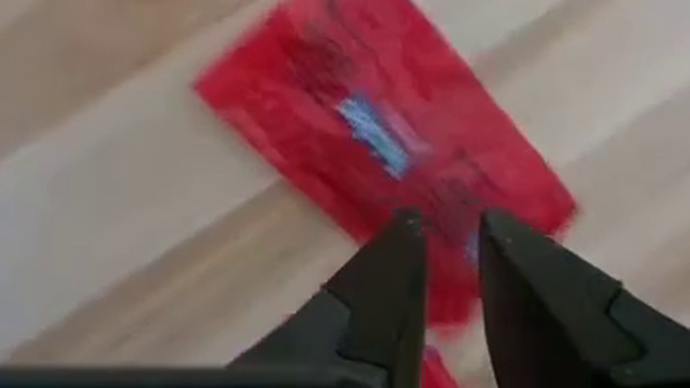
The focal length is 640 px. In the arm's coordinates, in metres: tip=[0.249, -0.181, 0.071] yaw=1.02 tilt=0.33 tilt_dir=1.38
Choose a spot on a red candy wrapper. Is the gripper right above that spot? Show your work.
Red candy wrapper: pixel (381, 138)
Going straight down, the gripper lands at: (347, 130)
Gap right in the picture ≈ 0.010 m
Gap up in the picture ≈ -0.003 m
Picture right, in the arm's axes = (cos(yaw), sin(yaw)) = (cos(1.02), sin(1.02)) = (0.523, 0.852)
Picture up, in the arm's axes = (-sin(yaw), cos(yaw)) = (-0.852, 0.523)
Move = gap right * picture right + gap up * picture up = 0.010 * (0.523, 0.852) + (-0.003) * (-0.852, 0.523) = (0.008, 0.007) m
Goal = tip + move = (0.249, -0.181) + (0.008, 0.007) = (0.257, -0.174) m
Length of the move = sqrt(0.008^2 + 0.007^2) = 0.011 m
Lined up (within 0.02 m)? 0.011 < 0.02, so yes
